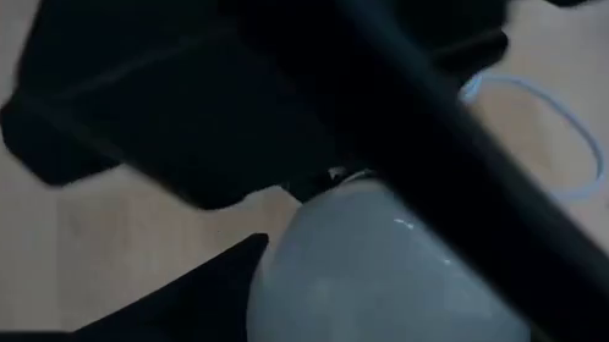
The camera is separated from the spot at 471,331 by 6.9 cm.
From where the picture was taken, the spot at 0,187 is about 27.1 cm away.
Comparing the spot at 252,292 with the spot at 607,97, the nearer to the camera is the spot at 252,292.
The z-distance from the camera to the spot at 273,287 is 8.0 cm.
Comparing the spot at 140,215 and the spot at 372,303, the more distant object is the spot at 140,215.
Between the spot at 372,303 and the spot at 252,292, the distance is 2.6 cm.
